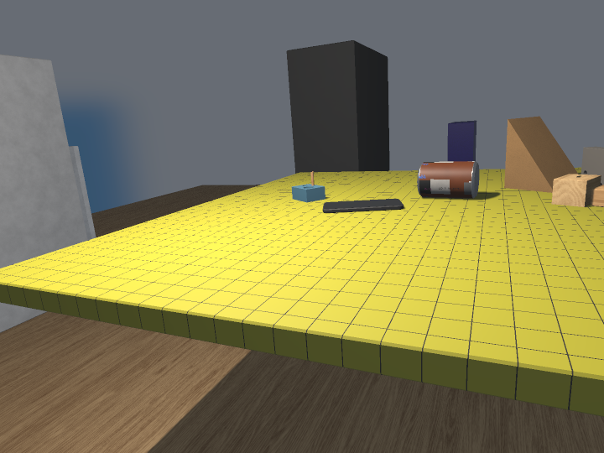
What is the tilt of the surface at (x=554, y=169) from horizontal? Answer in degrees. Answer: 54
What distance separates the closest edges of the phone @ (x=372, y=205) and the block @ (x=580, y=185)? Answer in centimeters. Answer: 25.6
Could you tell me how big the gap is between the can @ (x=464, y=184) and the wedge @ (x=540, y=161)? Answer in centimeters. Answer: 10.2
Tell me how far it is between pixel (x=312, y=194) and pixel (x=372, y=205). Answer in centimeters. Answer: 16.8
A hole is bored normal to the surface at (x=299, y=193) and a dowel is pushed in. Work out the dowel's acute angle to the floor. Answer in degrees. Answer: 1
